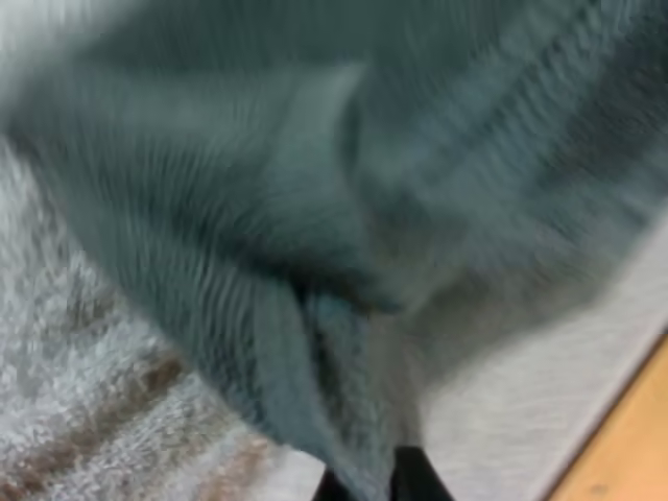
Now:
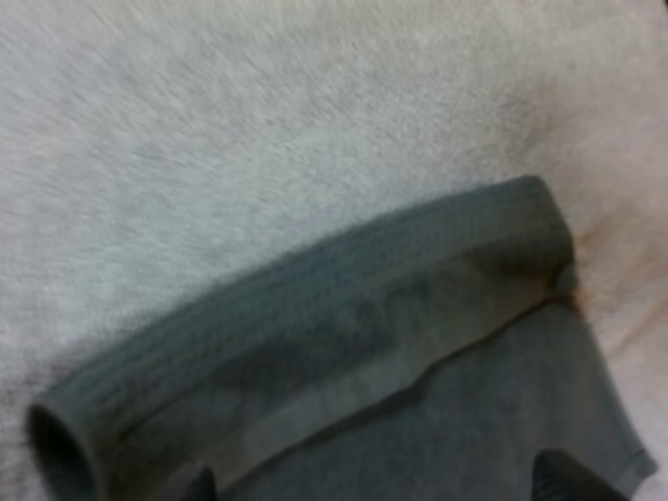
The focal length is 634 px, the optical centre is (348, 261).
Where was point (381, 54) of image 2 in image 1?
out of view
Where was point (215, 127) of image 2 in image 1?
out of view
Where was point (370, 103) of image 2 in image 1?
out of view
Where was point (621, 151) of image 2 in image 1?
out of view
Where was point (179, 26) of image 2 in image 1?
out of view
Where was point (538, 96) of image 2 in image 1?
out of view
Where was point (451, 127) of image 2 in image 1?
out of view
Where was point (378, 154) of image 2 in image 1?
out of view
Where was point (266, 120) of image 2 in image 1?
out of view
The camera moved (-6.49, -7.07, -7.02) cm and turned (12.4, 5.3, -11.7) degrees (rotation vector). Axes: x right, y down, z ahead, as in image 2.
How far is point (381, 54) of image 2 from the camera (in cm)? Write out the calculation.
Match in image 1: out of view, so can't triangulate
Depth by eye ≈ 30.1 cm
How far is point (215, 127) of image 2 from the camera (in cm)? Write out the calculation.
Match in image 1: out of view, so can't triangulate
Depth by eye ≈ 24.5 cm
